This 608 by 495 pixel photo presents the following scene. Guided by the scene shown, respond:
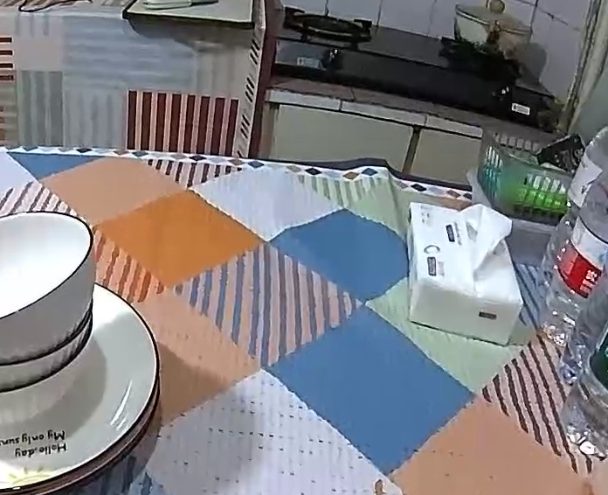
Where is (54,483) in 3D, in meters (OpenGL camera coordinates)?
(-0.131, -0.122, -0.312)

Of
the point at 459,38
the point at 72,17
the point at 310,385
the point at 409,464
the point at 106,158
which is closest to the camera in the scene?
the point at 409,464

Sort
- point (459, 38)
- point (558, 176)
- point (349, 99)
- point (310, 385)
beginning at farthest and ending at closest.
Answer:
point (459, 38) > point (349, 99) > point (558, 176) > point (310, 385)

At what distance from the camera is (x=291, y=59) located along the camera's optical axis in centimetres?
150.1

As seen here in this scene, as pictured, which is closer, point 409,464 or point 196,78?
point 409,464

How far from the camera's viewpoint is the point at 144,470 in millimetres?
385

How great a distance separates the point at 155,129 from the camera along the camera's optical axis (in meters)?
1.490

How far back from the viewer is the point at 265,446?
1.380 feet

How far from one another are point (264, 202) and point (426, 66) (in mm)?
994

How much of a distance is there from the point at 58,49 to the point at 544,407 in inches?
50.06

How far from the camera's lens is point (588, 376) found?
1.488 feet

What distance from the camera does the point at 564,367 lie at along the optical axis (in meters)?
0.538

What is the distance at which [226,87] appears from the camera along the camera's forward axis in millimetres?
1445

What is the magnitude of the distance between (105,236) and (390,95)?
1.074m

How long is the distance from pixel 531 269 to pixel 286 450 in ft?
1.255

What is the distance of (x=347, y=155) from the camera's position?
1.555 m

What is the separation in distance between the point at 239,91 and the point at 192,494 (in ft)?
3.910

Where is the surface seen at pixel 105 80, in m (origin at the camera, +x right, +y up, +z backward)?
(-0.433, 0.393, -1.412)

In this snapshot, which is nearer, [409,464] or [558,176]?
[409,464]

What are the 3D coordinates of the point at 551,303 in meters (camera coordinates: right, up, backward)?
(0.235, -0.044, -0.590)

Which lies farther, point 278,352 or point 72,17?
point 72,17

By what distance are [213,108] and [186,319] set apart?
1.029 m

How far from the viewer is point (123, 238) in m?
0.608
